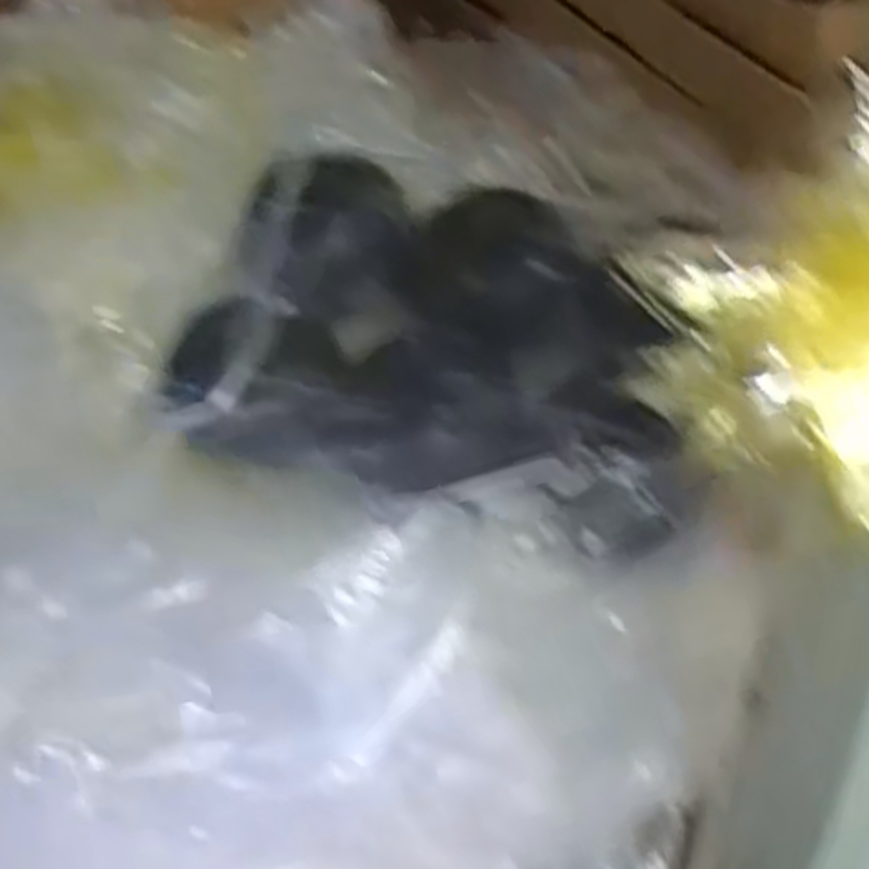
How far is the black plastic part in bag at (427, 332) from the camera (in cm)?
84.3
